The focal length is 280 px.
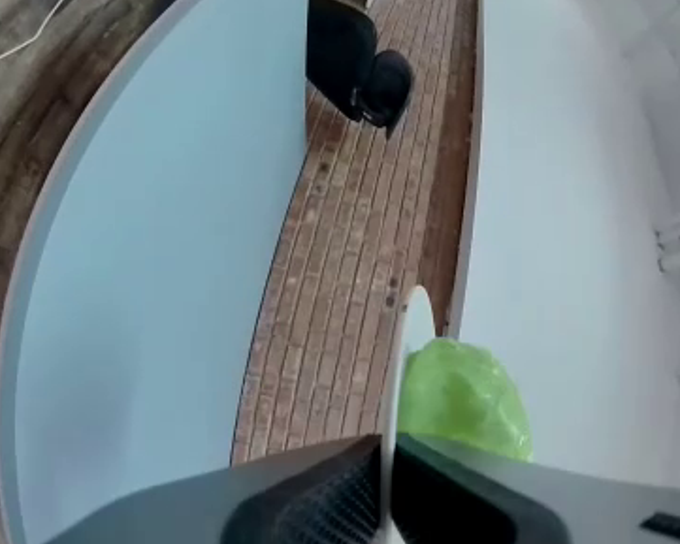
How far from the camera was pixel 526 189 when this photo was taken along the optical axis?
101.5 centimetres

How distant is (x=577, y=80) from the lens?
1283 mm

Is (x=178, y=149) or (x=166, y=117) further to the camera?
(x=178, y=149)

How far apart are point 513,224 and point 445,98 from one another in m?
0.76

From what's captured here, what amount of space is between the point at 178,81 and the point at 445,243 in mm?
1000

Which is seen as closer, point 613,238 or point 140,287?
point 140,287

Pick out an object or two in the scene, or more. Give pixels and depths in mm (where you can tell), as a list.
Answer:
- cabbage (466,400): 104 mm
- plate (413,326)

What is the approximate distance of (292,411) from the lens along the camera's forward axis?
878 mm

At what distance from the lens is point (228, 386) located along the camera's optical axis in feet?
2.45

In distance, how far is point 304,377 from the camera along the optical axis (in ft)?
2.98

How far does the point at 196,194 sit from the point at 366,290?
69.1 centimetres

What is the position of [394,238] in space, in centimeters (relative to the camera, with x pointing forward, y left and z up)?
(105.4, -20.3, 13.0)

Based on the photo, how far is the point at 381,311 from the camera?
38.78 inches

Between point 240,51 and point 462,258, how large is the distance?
2.944 feet

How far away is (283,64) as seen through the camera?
0.55 metres

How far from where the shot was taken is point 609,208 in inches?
41.92

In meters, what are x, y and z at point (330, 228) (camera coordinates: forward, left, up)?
(1.035, 0.035, 0.158)

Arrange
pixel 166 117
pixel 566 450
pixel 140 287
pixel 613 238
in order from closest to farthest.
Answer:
pixel 166 117 → pixel 140 287 → pixel 566 450 → pixel 613 238
